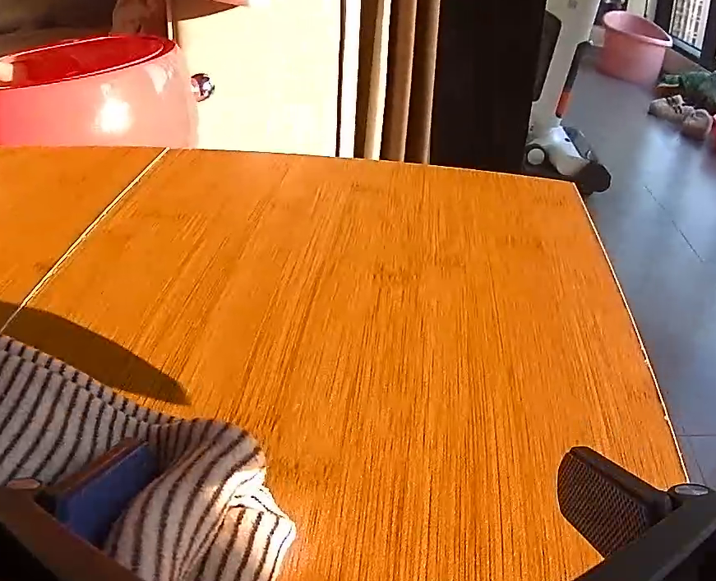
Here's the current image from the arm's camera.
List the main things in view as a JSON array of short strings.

["wooden table", "striped cloth", "gripper jaws", "red rounded object", "curtain", "white and black floor device", "pink tub", "shoes", "tiled floor", "window"]

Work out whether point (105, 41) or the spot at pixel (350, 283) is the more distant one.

Point (105, 41)

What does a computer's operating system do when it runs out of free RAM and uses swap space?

It moves some less-used data from memory to the storage drive to free up RAM.

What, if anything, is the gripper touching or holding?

A striped cloth, at the left jaw

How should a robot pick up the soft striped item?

Pinch a raised fold gently between both jaws and lift slowly so it doesn't snag or drag.

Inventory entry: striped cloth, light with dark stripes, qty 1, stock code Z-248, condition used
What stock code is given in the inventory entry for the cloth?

The stock code for the cloth is Z-248.

